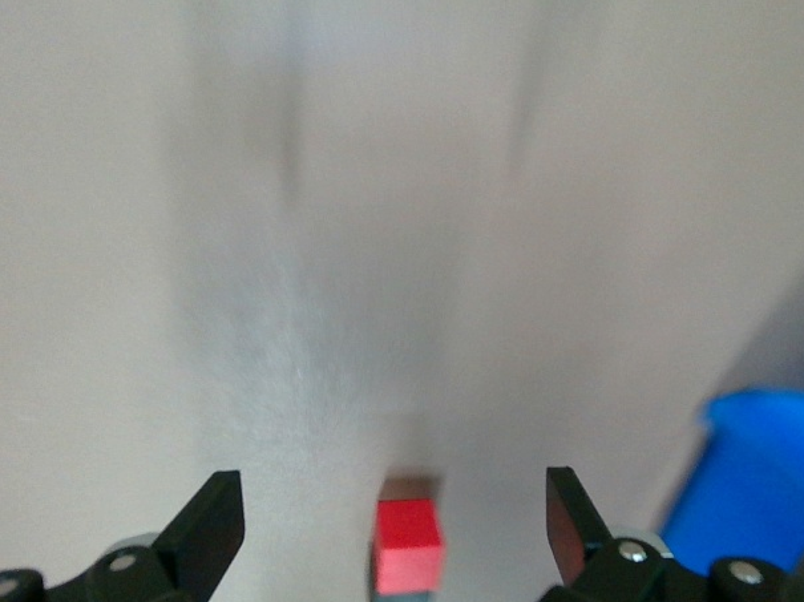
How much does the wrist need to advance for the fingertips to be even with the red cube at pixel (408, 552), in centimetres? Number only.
11.9
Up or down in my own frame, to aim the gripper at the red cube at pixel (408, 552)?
down
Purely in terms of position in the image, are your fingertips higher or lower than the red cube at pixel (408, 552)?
higher
